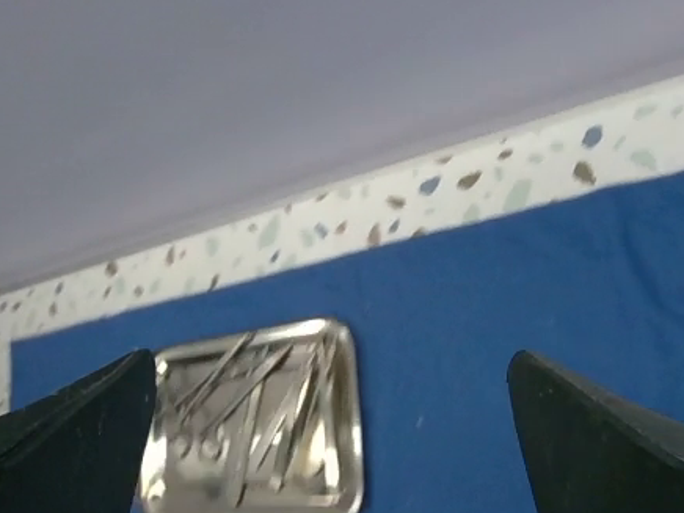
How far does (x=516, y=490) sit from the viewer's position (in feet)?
1.283

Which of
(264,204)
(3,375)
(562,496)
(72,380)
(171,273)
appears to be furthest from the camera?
(3,375)

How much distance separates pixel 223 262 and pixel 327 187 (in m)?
0.128

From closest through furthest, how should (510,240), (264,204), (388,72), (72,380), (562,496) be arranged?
(562,496), (388,72), (510,240), (264,204), (72,380)

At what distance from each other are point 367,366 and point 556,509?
35.7 centimetres

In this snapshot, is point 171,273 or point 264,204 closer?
point 264,204

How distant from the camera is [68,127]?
44.6cm

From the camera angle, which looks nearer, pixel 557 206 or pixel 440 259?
pixel 557 206

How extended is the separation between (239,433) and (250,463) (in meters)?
0.028

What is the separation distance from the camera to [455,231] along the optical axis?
460mm

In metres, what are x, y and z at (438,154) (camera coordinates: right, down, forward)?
(0.075, -0.079, 0.486)

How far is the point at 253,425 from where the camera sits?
0.515 m

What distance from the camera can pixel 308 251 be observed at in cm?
53.3

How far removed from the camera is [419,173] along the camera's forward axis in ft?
1.610

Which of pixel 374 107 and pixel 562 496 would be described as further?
pixel 374 107

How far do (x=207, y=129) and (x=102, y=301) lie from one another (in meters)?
0.306

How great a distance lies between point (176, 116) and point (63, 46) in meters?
0.094

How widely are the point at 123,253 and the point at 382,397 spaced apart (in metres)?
0.360

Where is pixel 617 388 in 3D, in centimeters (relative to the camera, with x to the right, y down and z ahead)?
(16.8, 8.0, 37.2)

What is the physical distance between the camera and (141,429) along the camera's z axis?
0.450 ft

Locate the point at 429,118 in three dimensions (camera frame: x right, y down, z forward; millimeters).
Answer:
(63, -100, 458)

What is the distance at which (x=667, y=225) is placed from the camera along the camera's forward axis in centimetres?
38.2

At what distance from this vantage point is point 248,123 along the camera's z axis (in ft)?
1.486
